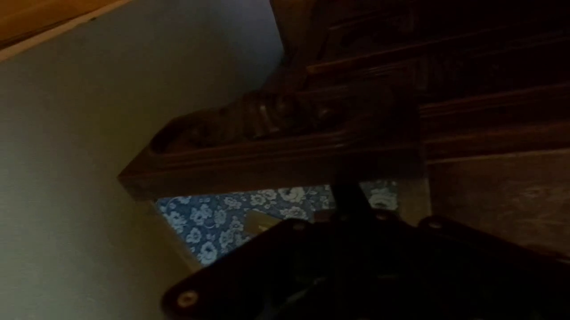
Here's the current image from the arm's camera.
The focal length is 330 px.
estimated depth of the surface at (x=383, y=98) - 18.2 centimeters.
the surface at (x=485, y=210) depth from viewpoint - 26.2 centimeters.
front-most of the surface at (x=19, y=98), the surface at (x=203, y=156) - The surface at (x=203, y=156).
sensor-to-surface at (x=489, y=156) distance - 23.3 centimeters.
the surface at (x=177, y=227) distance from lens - 23.3 centimeters.
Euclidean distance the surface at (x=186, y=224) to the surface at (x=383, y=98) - 16.1 centimeters.
